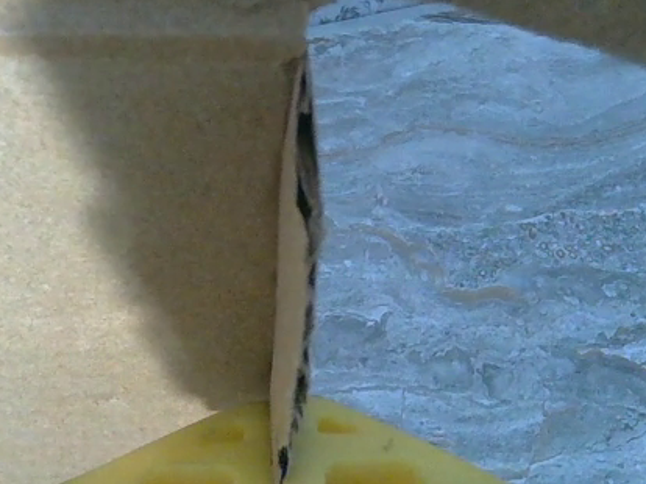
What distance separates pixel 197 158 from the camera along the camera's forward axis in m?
0.065

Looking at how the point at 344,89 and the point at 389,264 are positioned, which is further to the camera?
the point at 344,89

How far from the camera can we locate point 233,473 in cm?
7.1

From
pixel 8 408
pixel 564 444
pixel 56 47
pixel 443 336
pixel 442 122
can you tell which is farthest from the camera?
pixel 442 122

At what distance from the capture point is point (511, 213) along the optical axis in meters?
0.285

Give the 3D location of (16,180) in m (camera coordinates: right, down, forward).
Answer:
(-0.034, -0.007, 0.065)

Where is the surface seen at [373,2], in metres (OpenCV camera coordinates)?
(0.032, -0.150, 0.375)

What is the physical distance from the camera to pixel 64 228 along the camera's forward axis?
7.0cm

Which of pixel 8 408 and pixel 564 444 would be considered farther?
pixel 564 444

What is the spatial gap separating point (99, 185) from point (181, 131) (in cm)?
1.2

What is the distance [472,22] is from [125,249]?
1.104ft

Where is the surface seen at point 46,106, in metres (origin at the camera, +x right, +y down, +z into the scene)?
(-0.028, -0.014, 0.060)

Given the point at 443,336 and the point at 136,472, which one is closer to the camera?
the point at 136,472

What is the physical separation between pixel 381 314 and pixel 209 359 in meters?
0.174

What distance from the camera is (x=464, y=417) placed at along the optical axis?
0.234 meters

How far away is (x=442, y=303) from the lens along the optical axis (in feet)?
0.852

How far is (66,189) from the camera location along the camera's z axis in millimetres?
67

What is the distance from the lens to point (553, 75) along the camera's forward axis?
13.21 inches

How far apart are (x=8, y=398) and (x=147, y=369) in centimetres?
2.3

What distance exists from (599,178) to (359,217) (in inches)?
4.55

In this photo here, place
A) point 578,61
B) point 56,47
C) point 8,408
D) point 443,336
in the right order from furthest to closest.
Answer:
point 578,61
point 443,336
point 8,408
point 56,47

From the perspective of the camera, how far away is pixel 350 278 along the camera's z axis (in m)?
0.266

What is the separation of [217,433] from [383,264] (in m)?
0.194
